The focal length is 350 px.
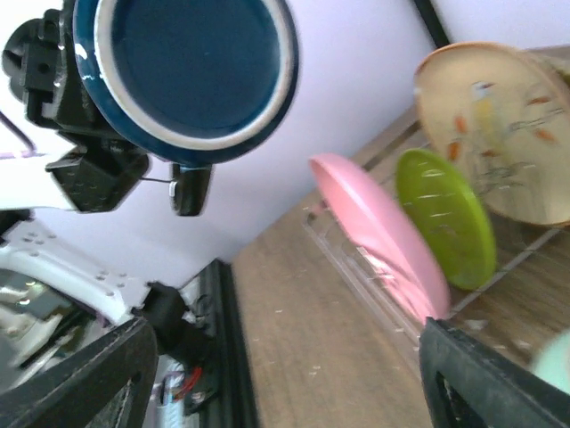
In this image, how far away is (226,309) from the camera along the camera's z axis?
62.8 centimetres

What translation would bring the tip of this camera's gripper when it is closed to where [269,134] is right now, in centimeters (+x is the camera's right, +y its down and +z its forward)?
(-0.7, -6.7, 4.7)

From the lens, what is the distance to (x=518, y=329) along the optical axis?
11.97 inches

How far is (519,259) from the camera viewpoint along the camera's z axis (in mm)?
350

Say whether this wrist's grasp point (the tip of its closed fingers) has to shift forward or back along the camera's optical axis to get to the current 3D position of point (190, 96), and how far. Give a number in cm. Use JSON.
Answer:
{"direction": "forward", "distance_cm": 3.4}

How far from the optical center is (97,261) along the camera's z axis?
0.51 metres

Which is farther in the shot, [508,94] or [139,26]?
[508,94]

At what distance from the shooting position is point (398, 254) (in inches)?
9.77

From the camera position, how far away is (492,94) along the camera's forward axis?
1.020ft

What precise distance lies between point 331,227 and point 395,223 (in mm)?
368

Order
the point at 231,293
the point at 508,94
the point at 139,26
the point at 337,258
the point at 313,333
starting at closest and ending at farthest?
1. the point at 139,26
2. the point at 508,94
3. the point at 313,333
4. the point at 337,258
5. the point at 231,293

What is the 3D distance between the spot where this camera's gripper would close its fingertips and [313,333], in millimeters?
388

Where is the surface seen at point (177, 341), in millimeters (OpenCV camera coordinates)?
(-162, 196, 530)

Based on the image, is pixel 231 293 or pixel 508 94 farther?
pixel 231 293

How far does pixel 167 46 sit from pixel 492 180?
0.37 m

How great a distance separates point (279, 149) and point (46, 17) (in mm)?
615

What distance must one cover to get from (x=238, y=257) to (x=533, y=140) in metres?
0.61

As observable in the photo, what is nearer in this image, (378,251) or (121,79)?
(121,79)

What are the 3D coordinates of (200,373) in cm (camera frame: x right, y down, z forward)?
(-12.8, 24.8, 53.8)

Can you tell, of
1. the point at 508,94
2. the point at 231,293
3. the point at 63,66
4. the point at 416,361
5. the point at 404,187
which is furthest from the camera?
the point at 231,293

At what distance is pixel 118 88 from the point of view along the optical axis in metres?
0.12

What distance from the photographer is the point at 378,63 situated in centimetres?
78.5

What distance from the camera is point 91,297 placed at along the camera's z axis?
1.577ft

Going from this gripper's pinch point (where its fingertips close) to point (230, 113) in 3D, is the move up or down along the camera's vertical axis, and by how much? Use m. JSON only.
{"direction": "up", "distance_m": 0.073}

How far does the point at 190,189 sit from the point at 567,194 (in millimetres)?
303

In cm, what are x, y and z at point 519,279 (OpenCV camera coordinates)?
(23.0, 6.4, 33.5)

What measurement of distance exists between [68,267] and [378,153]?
574 millimetres
